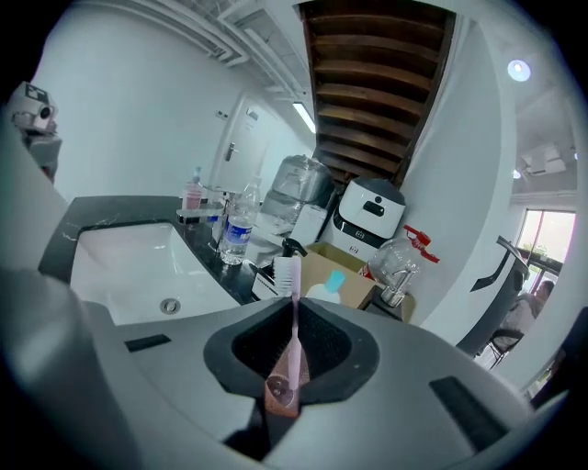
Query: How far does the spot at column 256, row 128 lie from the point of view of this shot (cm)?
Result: About 225.8 cm.
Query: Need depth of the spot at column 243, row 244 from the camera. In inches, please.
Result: About 12.8 in.
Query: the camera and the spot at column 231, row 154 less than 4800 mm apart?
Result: Yes.
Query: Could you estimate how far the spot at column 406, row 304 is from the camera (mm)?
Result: About 462 mm.
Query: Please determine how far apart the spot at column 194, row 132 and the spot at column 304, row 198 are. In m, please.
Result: About 1.905 m.
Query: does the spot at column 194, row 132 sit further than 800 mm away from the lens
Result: Yes.
